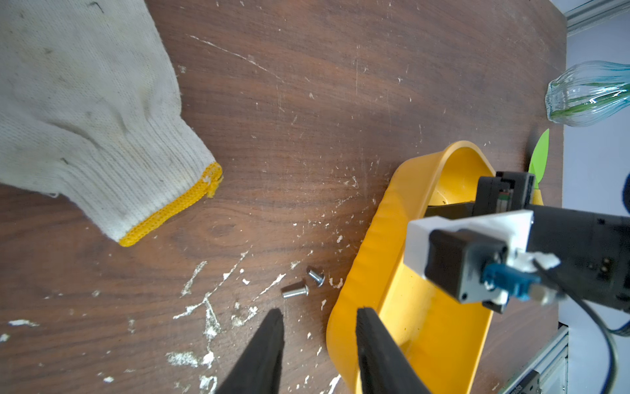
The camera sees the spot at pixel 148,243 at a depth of 0.15 m.
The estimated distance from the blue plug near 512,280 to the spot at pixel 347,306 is 0.13 m.
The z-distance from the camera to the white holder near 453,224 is 0.12 m.
